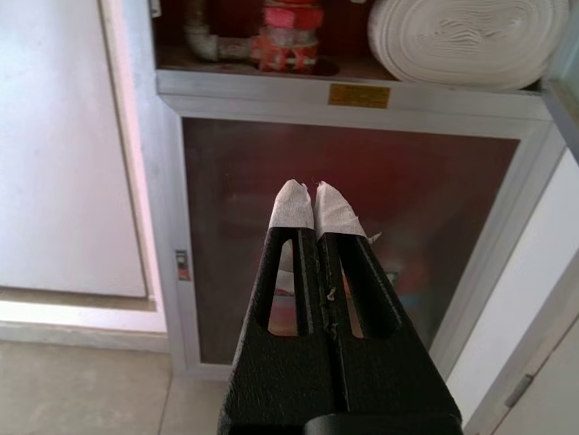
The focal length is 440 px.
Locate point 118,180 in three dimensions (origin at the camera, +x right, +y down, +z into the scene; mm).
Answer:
(-412, -87, 1057)

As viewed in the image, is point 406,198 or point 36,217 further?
point 36,217

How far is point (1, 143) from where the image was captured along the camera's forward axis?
999 millimetres

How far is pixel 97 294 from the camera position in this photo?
4.266 ft

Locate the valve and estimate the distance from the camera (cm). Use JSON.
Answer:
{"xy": [289, 15], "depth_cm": 66.4}

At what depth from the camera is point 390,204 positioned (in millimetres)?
822

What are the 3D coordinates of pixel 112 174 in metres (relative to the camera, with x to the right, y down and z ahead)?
(-0.421, -0.103, 1.046)

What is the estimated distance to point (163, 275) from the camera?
0.935 m

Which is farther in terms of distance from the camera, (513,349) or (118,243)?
(118,243)

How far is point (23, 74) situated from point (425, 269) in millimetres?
920

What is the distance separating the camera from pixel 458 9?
0.654 meters

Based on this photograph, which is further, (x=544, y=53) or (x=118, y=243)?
(x=118, y=243)

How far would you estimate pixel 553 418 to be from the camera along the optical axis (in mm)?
780

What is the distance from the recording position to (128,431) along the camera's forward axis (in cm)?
120.6

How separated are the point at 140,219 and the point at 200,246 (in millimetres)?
317

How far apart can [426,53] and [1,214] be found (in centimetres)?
107.7

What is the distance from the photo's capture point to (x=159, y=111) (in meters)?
0.711

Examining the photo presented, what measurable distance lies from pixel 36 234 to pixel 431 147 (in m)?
1.012
